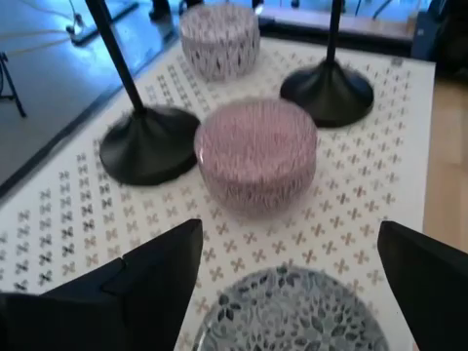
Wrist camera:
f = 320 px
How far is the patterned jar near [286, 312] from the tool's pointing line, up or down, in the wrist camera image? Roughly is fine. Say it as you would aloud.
Two centimetres down
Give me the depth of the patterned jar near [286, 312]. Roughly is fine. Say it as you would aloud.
Eleven centimetres
